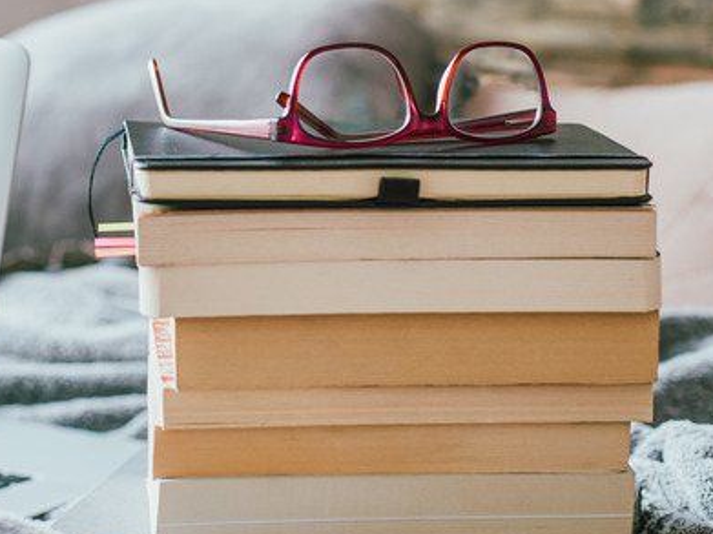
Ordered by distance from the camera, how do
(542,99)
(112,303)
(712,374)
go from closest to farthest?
(542,99) < (712,374) < (112,303)

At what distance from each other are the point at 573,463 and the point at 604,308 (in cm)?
9

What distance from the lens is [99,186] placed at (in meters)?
1.67

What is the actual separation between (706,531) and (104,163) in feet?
3.72

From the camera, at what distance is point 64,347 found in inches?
50.9

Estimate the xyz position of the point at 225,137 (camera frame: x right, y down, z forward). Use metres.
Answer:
(-0.07, -0.07, 0.69)

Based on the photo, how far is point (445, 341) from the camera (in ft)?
2.14

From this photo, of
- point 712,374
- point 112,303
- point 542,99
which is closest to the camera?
point 542,99

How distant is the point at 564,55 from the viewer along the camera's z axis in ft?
6.79

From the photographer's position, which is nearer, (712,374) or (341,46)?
(341,46)

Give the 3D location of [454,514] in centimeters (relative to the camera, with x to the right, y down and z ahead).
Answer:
(5, 13, 67)

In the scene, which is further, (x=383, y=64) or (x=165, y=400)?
(x=383, y=64)

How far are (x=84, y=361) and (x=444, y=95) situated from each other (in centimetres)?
68

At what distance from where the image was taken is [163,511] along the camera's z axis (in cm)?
65

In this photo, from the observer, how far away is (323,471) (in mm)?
659

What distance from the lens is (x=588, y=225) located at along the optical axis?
0.64 meters

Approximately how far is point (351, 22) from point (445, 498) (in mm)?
1152

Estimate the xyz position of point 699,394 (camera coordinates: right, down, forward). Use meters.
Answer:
(0.29, 0.11, 1.10)

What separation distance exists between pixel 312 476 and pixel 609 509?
0.15 metres

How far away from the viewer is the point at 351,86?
1.57 meters

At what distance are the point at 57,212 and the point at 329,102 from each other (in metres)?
0.39

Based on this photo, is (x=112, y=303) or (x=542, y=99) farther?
(x=112, y=303)

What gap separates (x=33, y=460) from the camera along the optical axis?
984 mm
